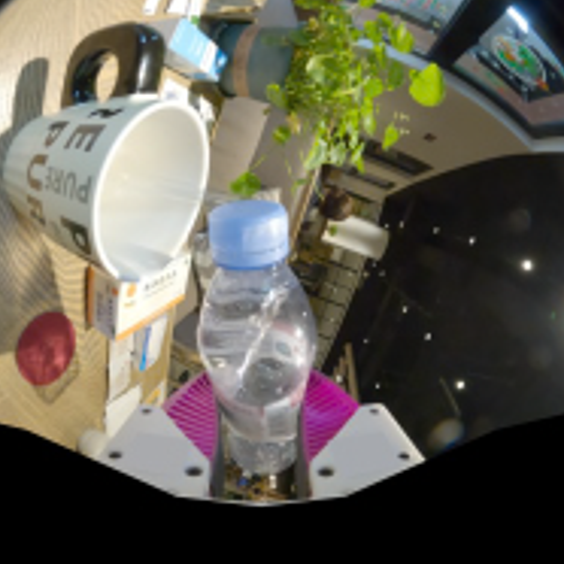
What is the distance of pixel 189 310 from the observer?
115.9cm

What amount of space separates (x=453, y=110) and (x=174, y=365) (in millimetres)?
3661

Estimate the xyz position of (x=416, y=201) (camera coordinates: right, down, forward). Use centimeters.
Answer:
(250.2, -142.0, 424.5)

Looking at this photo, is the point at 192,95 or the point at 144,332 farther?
the point at 144,332

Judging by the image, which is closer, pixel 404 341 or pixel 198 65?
pixel 198 65

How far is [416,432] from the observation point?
267.5cm

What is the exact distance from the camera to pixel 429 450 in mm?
2298

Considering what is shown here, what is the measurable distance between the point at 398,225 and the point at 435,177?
1.480 meters

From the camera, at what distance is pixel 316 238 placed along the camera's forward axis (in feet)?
15.588

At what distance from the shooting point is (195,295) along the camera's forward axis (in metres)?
1.156

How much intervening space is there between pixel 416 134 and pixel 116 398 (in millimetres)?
2992

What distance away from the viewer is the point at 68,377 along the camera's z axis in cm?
22.0

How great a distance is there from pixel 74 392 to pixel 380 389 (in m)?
4.536

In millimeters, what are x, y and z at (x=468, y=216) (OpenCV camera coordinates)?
(2425, -780, 2689)

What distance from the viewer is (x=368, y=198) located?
5.943 metres

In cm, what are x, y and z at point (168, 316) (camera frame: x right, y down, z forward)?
(-19.8, 6.4, 43.4)

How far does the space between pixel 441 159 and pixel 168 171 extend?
11.067ft

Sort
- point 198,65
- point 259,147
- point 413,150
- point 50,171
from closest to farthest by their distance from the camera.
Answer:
point 50,171
point 198,65
point 259,147
point 413,150

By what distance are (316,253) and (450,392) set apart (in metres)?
4.221

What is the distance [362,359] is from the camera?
5.082m

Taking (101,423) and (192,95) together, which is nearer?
(192,95)

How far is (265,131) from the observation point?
117.4 cm

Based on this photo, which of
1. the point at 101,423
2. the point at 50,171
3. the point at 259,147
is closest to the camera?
the point at 50,171
